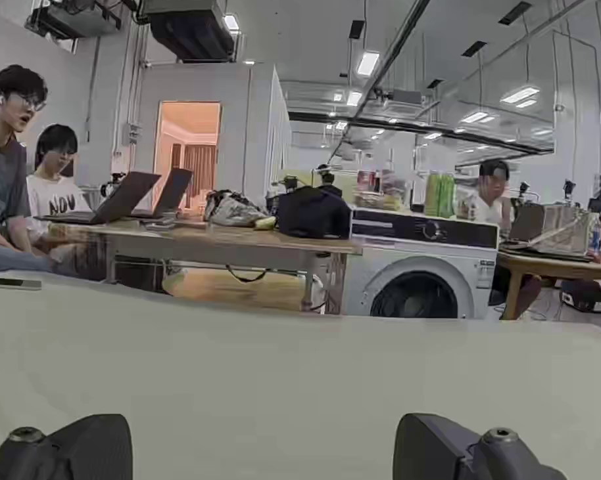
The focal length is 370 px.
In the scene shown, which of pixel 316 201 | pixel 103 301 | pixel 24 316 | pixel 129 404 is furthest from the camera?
pixel 316 201

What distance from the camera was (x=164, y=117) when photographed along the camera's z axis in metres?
6.064

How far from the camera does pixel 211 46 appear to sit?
525.7 centimetres

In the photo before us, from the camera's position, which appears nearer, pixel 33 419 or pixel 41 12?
pixel 33 419

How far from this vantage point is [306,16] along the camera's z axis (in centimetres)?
743.6

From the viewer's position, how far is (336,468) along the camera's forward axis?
36.8 centimetres

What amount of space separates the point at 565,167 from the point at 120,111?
756.7 centimetres

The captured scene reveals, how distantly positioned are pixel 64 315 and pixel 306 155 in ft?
26.235

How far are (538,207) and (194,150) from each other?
606.2 cm

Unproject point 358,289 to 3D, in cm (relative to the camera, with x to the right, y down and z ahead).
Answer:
(20.9, 17.7, 132.4)

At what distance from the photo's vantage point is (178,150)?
654.4 centimetres

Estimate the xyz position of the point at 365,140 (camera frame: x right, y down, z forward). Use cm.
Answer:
(151.4, -226.9, 830.5)

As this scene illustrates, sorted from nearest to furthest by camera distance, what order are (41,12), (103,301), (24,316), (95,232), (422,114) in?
1. (24,316)
2. (103,301)
3. (95,232)
4. (41,12)
5. (422,114)

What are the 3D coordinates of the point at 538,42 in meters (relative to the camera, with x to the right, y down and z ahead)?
(4.724, -3.808, 5.752)

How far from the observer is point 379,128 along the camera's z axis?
322.96 inches

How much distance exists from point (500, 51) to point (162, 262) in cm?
877.8

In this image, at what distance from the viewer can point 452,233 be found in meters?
1.294

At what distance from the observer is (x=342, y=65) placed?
8.188 meters

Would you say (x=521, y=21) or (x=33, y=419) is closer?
(x=33, y=419)

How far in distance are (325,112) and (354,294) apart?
7746mm

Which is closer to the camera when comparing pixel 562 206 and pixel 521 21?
pixel 562 206

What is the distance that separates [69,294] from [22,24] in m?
5.703

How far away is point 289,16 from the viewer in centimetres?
742.2
